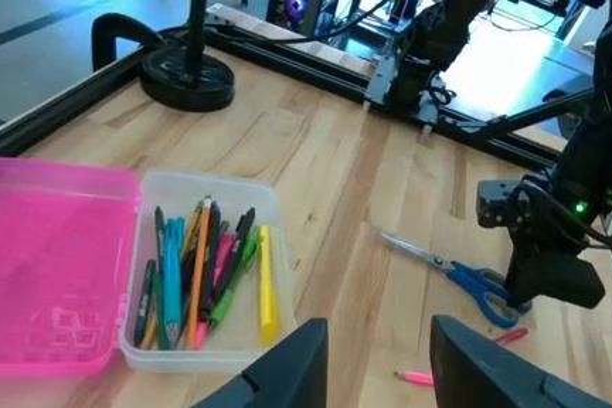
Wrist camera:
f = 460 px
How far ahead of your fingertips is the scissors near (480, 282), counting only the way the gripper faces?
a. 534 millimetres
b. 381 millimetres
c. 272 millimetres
b. 381 millimetres
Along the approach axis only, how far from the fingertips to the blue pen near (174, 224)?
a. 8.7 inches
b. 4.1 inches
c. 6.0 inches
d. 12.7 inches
d. 12.7 inches
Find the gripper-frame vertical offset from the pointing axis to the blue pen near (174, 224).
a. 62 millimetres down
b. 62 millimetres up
a. 62 millimetres down
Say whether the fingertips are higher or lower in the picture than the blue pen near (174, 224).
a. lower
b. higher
a. lower
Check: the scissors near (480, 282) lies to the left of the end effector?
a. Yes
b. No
b. No
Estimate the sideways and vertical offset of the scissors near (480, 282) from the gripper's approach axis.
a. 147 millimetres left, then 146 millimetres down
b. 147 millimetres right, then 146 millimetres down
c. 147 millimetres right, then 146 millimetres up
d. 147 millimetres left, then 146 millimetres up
b. 147 millimetres right, then 146 millimetres down
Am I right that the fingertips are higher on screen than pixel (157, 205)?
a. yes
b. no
b. no
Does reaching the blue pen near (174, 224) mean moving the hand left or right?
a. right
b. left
b. left
